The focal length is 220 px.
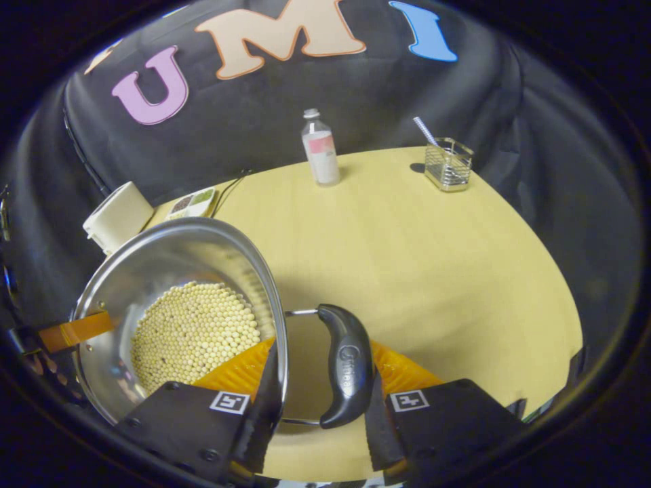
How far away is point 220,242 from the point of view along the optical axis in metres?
0.172

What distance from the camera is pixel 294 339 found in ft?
0.812

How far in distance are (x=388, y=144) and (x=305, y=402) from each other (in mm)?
692

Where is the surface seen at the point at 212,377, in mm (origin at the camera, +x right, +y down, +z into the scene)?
(-52, 71, 74)

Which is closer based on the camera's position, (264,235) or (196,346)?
(196,346)

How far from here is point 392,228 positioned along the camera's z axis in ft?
1.180

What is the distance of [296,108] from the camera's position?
1.529 ft

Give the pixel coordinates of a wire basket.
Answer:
[449,165]

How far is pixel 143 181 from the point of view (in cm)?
55.4

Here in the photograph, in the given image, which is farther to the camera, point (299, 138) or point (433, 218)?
point (299, 138)

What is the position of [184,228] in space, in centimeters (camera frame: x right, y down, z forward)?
(-13.3, -1.7, 17.8)

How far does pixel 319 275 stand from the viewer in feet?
1.045

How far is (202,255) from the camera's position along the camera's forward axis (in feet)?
0.634

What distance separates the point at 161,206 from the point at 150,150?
0.783 ft

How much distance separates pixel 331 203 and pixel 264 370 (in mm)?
386

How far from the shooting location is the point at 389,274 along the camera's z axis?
30.0 centimetres

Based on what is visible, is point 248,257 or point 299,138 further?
point 299,138
